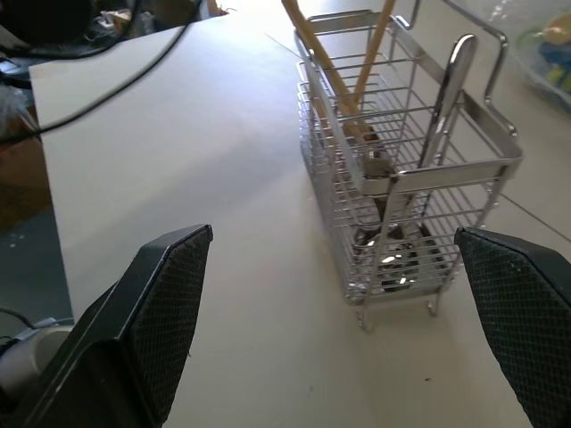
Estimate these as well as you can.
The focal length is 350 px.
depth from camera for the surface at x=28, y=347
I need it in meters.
0.379 m.
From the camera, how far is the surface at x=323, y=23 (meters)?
0.281 m.
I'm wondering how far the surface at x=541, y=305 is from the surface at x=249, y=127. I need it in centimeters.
40.8 cm.
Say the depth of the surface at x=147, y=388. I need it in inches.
2.4 in.
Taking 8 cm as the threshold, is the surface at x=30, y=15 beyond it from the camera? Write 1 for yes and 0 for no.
1
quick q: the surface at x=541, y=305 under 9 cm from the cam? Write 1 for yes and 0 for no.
1
